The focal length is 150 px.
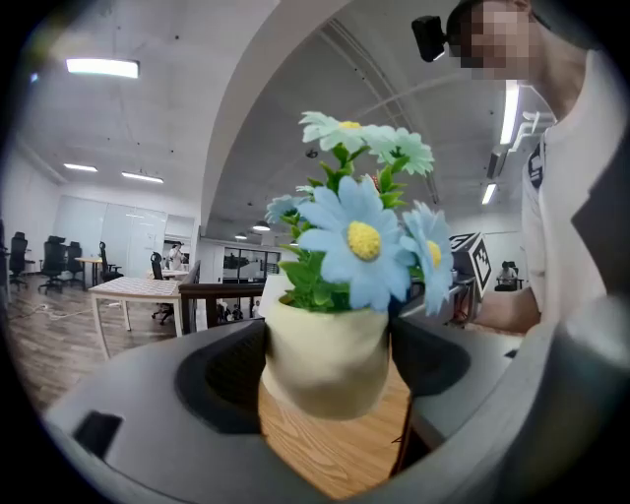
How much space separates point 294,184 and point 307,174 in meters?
0.600

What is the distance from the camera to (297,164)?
310.8 cm

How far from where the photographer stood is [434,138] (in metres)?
1.919

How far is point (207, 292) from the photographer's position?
663 millimetres

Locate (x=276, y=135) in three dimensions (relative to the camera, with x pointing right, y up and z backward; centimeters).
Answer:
(-85.7, 204.6, -224.0)

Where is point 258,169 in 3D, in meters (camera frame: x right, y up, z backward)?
(-1.582, 1.912, -3.199)

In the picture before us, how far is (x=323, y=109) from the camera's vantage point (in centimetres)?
177.4

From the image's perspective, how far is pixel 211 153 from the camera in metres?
1.079

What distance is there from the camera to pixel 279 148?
2.572 metres

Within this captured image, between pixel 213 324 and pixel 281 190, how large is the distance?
418.2cm

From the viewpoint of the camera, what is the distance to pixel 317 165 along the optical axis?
3160mm

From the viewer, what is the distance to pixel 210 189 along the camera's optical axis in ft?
5.888

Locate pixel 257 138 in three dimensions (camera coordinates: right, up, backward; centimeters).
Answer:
(-122.8, 204.8, -225.6)

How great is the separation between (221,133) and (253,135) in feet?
5.861

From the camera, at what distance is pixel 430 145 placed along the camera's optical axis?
6.883 ft

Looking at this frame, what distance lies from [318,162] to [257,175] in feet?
5.368
